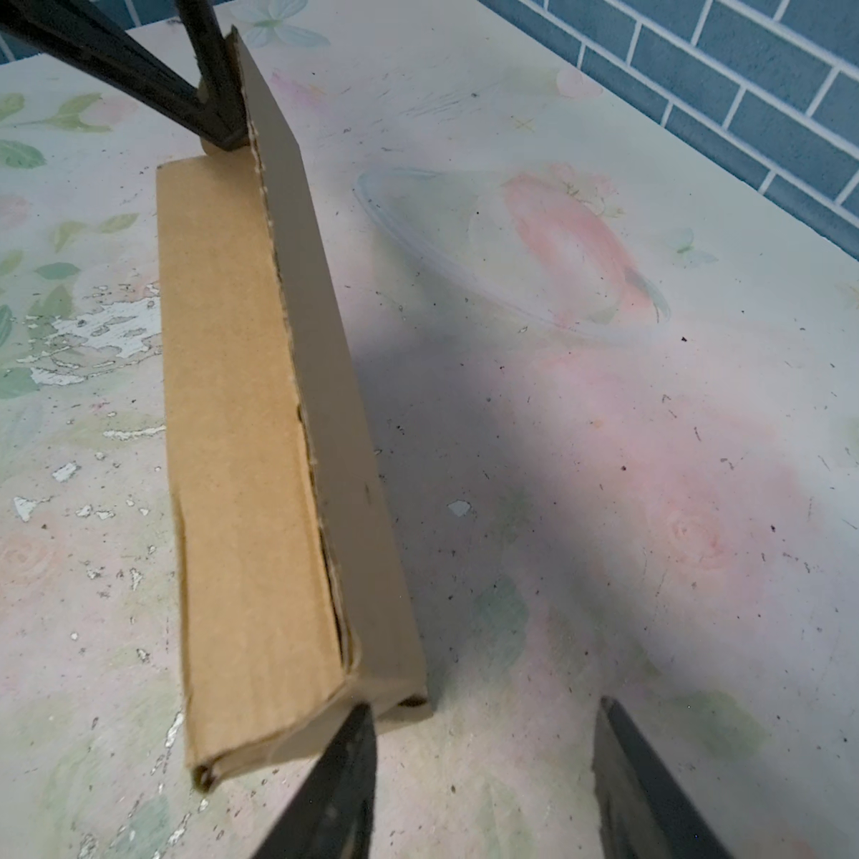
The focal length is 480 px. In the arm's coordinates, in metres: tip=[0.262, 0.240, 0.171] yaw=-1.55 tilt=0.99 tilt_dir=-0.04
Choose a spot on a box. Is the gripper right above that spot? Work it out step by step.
Box: at (240, 447)
Where the gripper would land: (445, 739)
Error right in the picture ≈ -0.059 m
Error up in the picture ≈ 0.059 m
Picture right, in the arm's axes = (cos(yaw), sin(yaw)) = (cos(-1.55), sin(-1.55)) = (0.021, -1.000)
Picture up, in the arm's axes = (-sin(yaw), cos(yaw)) = (1.000, 0.021)
Move = error right × picture right + error up × picture up = -0.059 × (0.021, -1.000) + 0.059 × (1.000, 0.021) = (0.058, 0.060) m
New position = tip + move = (0.262, 0.240) + (0.058, 0.060) = (0.320, 0.300) m
Distance to move = √(0.058² + 0.060²) = 0.083 m
Lined up (within 0.02 m)? 0.083 ≥ 0.02, so no
